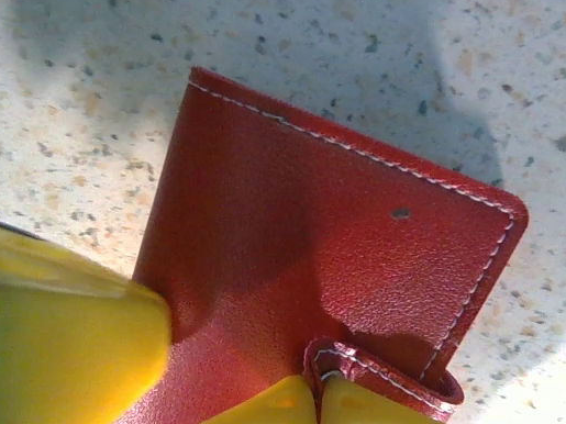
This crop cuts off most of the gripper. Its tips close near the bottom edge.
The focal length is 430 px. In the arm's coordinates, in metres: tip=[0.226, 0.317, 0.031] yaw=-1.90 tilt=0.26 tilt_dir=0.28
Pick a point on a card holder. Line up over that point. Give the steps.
Card holder: pixel (323, 252)
Spot straight below the gripper: (331, 356)
Offset right in the image ≈ 0.000 m
Offset up in the image ≈ 0.033 m
Image right, in the arm's axes = (cos(yaw), sin(yaw)) = (cos(-1.90), sin(-1.90)) = (-0.323, -0.946)
Image up, in the arm's axes = (-sin(yaw), cos(yaw)) = (0.946, -0.323)
Move = offset right * image right + offset up * image up = 0.000 * (-0.323, -0.946) + 0.033 * (0.946, -0.323) = (0.031, -0.011) m
Target = tip + move = (0.226, 0.317) + (0.031, -0.011) = (0.257, 0.306) m
Length of the move = sqrt(0.031^2 + (-0.011)^2) = 0.033 m
Lined up to begin with (within 0.02 m)? 0.033 >= 0.02, so no
